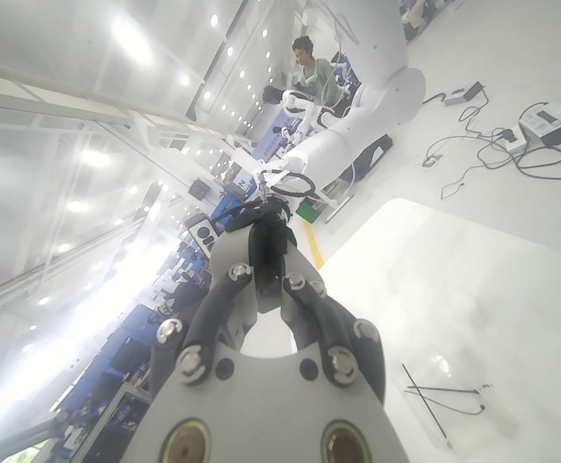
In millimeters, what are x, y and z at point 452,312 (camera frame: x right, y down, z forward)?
(333, 151, 357)

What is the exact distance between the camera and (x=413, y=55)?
3.75 m

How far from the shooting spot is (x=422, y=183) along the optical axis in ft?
5.24

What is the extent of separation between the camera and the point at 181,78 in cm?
841.4

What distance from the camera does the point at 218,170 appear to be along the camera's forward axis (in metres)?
10.80

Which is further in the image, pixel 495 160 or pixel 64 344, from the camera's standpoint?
pixel 64 344

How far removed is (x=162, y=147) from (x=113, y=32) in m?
3.19

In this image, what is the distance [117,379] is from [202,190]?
6.13m

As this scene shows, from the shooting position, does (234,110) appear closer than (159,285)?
No

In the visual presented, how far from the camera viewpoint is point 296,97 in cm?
218.0

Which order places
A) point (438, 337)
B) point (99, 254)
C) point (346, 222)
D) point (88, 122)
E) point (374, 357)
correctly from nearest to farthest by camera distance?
point (374, 357) < point (438, 337) < point (346, 222) < point (88, 122) < point (99, 254)

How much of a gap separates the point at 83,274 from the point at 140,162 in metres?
5.58

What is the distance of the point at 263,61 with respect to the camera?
9.23 meters

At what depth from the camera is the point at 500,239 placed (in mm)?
363

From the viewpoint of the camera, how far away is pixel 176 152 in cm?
790.0

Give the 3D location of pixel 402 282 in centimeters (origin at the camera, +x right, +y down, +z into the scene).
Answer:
(32.2, 12.5, 47.2)

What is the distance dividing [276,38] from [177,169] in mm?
7606

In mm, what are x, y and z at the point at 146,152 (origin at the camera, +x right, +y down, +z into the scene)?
(-4659, -2923, 7391)

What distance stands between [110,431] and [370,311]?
12.409 ft

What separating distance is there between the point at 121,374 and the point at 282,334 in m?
2.38

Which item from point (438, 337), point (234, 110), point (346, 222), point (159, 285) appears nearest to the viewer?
point (438, 337)

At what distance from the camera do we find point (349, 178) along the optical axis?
2.56 metres

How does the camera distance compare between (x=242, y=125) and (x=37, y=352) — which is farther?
(x=242, y=125)
